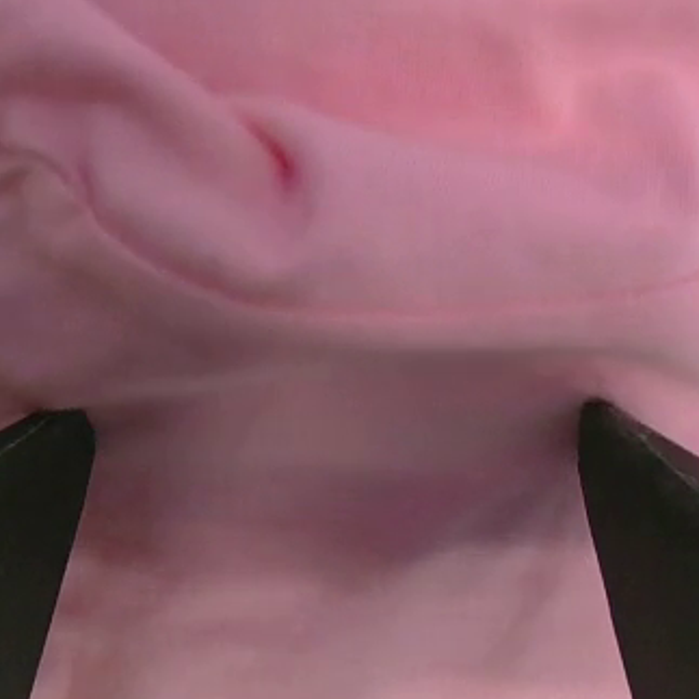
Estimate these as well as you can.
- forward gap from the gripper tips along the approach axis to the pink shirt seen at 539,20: 4.1 cm.
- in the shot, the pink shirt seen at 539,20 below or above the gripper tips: Above.
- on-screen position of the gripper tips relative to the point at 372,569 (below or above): Above.
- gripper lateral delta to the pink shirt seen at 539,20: Right: 3.5 cm.
